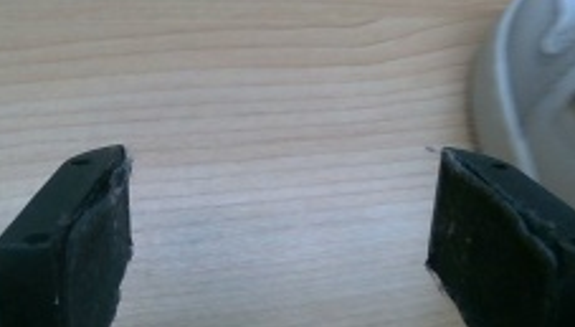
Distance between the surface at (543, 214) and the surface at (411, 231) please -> About 83 millimeters
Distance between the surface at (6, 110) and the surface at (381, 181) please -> About 115 millimeters
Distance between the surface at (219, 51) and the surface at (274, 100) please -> About 27 millimeters
